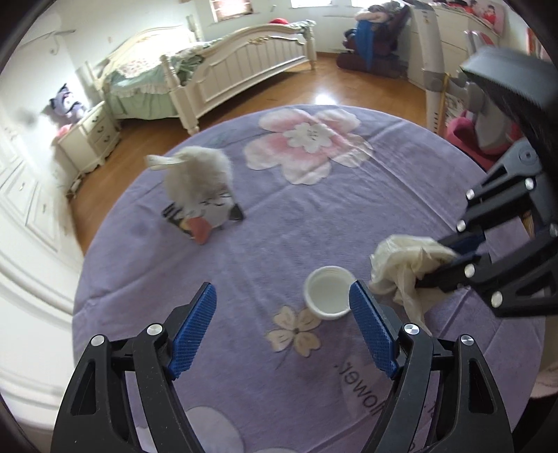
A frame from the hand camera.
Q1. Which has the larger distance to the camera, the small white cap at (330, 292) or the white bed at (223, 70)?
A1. That's the white bed.

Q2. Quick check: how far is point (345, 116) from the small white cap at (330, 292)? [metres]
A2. Just about 0.248 m.

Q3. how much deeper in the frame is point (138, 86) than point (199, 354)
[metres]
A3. Depth difference is 1.073 m.

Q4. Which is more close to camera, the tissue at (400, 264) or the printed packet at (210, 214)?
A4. The closer one is the tissue.

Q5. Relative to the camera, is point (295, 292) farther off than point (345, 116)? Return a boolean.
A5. False

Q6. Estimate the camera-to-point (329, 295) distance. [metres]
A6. Approximately 0.141 m.

